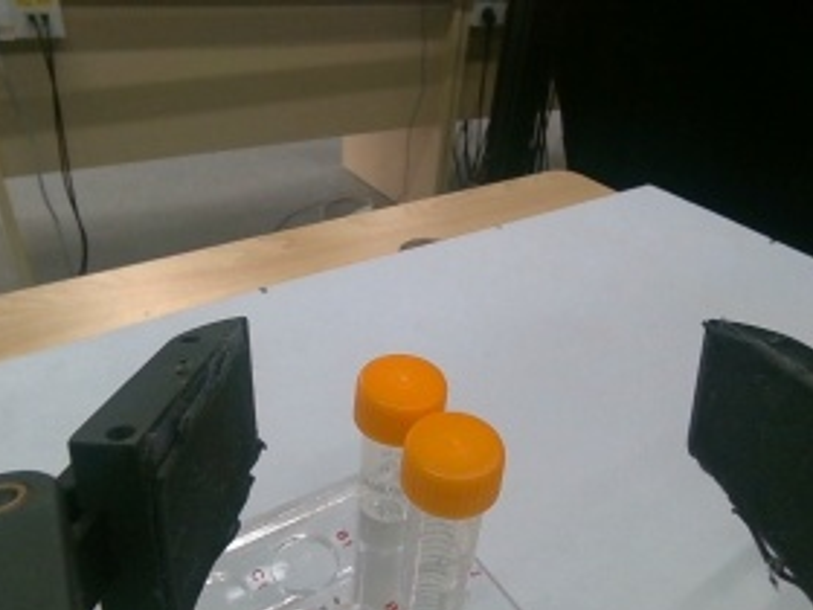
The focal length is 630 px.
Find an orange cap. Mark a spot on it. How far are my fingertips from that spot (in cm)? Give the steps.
Where the fingertips would meet: at (464, 359), depth ≈ 11.2 cm
Orange cap: at (454, 442), depth ≈ 12.8 cm
Ahead = object depth - fingertip depth = 12.8 - 11.2 = 1.6 cm
Right of the fingertips ≈ -0.1 cm
Down from the fingertips ≈ 1.7 cm
Distance = √(ahead² + right² + down²) = √(1.6² + (-0.1)² + 1.7²) = 2.3 cm
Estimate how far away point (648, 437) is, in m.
0.31
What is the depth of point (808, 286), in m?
0.46
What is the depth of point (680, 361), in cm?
37.0
